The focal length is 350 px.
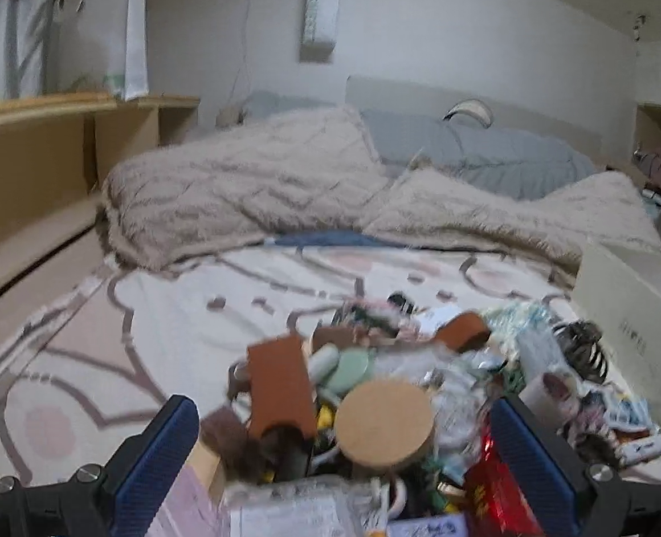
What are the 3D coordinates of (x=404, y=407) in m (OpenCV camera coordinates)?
(0.047, 0.088, 0.207)

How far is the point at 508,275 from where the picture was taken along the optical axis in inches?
20.29

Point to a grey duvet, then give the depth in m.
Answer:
(482, 158), 0.919 m

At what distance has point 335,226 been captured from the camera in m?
0.681

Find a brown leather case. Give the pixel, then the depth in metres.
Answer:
(280, 386), 0.239 metres

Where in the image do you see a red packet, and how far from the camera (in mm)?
(502, 489), 152 mm

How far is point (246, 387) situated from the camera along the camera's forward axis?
0.268 metres

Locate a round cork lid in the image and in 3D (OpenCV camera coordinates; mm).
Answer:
(382, 429), at (32, 100, 200)

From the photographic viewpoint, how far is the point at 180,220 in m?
0.522

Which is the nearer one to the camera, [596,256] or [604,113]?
[596,256]

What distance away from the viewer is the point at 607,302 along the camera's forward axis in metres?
0.366

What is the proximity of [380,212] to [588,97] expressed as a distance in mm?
1298

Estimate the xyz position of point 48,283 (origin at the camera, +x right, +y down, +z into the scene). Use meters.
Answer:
(-0.457, 0.012, 0.430)

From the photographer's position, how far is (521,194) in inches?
35.47

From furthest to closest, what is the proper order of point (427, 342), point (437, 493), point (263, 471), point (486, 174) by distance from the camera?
point (486, 174), point (427, 342), point (263, 471), point (437, 493)

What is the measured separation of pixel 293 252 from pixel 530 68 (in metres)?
1.288

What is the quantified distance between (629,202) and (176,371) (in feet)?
2.964

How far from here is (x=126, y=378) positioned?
0.269 m

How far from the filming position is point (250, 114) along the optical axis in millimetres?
871

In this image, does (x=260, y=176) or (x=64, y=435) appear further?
(x=260, y=176)

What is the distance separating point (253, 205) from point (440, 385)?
0.482m
